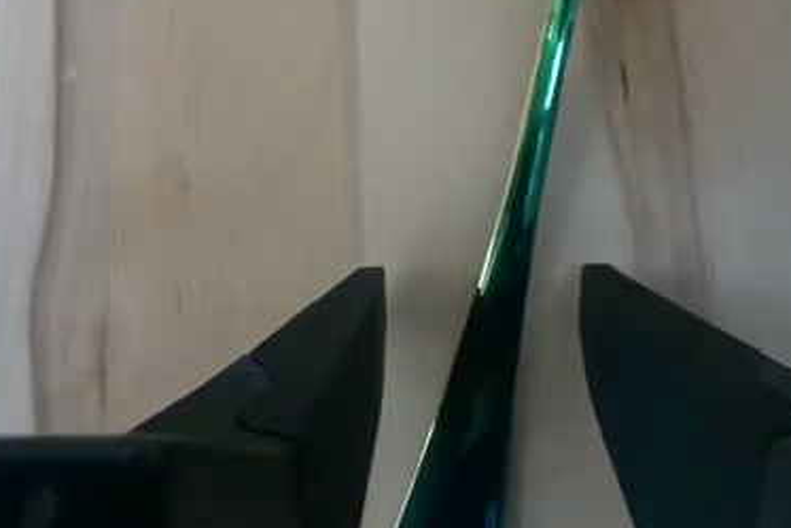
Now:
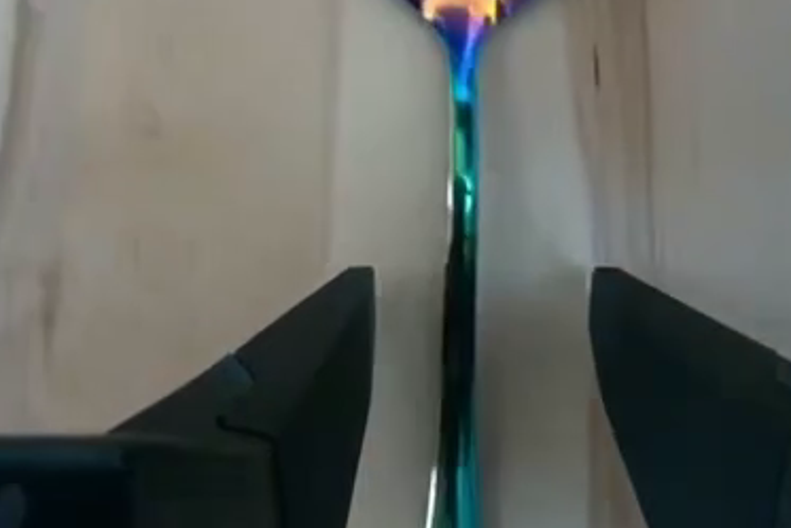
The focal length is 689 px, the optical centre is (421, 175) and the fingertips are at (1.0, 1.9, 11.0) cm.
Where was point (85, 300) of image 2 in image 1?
[133, 353]
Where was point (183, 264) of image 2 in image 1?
[222, 311]
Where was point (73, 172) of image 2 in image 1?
[114, 233]
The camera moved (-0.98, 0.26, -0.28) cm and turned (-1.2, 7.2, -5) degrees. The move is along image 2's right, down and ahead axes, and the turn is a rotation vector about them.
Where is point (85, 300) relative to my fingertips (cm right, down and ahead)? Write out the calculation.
In image 1: (133, 353)
Lens distortion: small
Corrected for the turn = (133, 353) rotated by (1.2, -7.2, 5) degrees = (12, 318)
Disparity in x = 12 - 85 = -73 px
Pixels from centre = 12 - 421 = -409 px
Depth = (focal length * move right - pixels from centre * move ahead) / disparity = (689 * (-0.98) - (-409) * (-0.28)) / (-73) = (-675.22 - 114.52) / (-73) = -789.74 / (-73) = 10.8 cm
Right of the camera = (x - centre x) * depth / focal length = (85 - 421) * 10.8 / 689 = -5.3 cm
Down from the camera = (y - centre y) * depth / focal length = (300 - 175) * 10.8 / 689 = 2.0 cm
Offset = (right, down, depth) - fingertips = (-5.3, 2.0, 10.8) - (1.0, 1.9, 11.0) = (-6.3, 0.1, -0.2) cm
Would the fingertips close on that exact spot? no
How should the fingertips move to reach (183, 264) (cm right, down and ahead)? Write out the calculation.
In image 1: (222, 311)
Lens distortion: small
Corrected for the turn = (222, 311) rotated by (1.2, -7.2, 5) degrees = (114, 280)
Disparity in x = 114 - 183 = -69 px
Pixels from centre = 114 - 421 = -307 px
Depth = (focal length * move right - pixels from centre * move ahead) / disparity = (689 * (-0.98) - (-307) * (-0.28)) / (-69) = (-675.22 - 85.96) / (-69) = -761.18 / (-69) = 11.0 cm
Right of the camera = (x - centre x) * depth / focal length = (183 - 421) * 11.0 / 689 = -3.8 cm
Down from the camera = (y - centre y) * depth / focal length = (264 - 175) * 11.0 / 689 = 1.4 cm
Offset = (right, down, depth) - fingertips = (-3.8, 1.4, 11.0) - (1.0, 1.9, 11.0) = (-4.8, -0.5, 0.0) cm
Would the fingertips close on that exact spot? maybe
